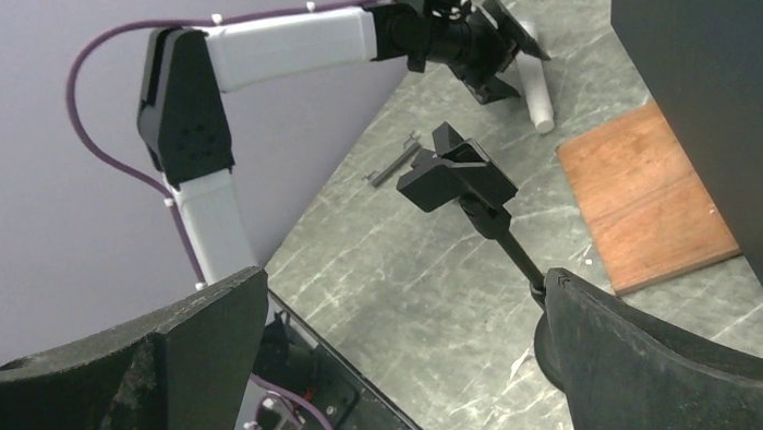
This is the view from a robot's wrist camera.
The left/right gap between the gripper fingers and the wooden board at [662, 235] measures 25 centimetres to the right.
For the fingertips to be even with the tripod stand at [456, 175], the arm must advance 9 centimetres.
Along the gripper's pointing direction, the wooden board at [662, 235] lies ahead of the fingertips by 22 centimetres.
Taken left-right from the claw, the tripod stand at [456, 175] is located 2 centimetres to the right.
